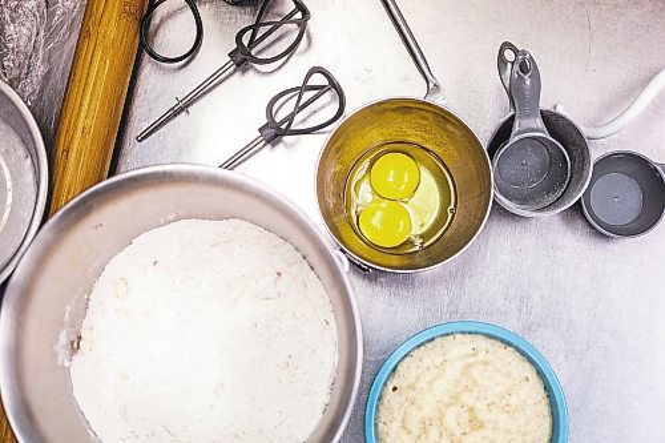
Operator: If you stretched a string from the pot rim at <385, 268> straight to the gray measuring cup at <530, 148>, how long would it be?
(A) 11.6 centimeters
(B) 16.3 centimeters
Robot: B
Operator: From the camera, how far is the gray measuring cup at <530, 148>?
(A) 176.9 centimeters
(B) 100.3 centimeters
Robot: B
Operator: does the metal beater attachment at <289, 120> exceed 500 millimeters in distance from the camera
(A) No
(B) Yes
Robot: B
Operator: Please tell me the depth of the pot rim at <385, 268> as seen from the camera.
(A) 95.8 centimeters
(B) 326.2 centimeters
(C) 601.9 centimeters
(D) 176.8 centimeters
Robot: A
